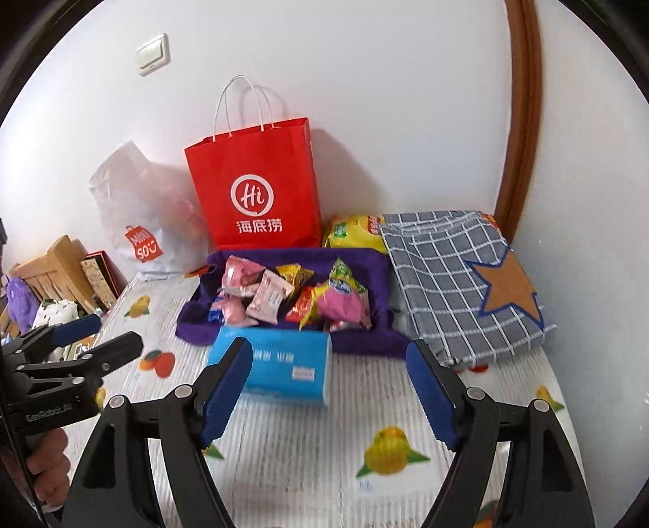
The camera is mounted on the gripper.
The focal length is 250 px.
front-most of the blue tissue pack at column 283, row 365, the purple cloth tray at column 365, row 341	blue tissue pack
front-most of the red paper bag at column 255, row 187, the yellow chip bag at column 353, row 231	red paper bag
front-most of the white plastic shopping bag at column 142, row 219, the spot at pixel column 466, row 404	spot at pixel column 466, row 404
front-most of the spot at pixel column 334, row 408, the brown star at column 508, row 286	spot at pixel column 334, row 408
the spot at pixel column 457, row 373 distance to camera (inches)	11.8
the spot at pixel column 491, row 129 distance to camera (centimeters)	40.4
